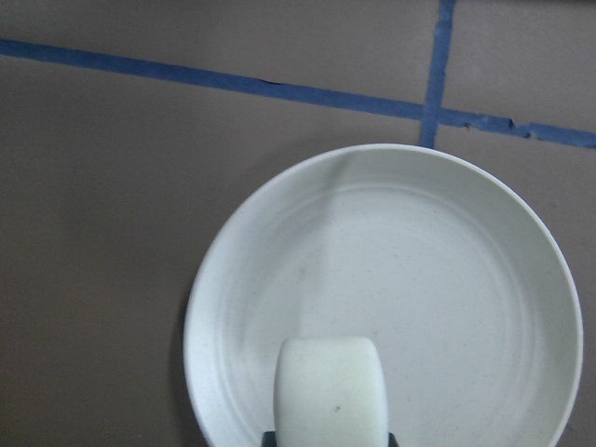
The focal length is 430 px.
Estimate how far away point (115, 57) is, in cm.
25.7
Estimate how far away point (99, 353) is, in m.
0.245
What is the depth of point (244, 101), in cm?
25.6
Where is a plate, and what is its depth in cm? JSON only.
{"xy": [398, 246], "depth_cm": 24.6}
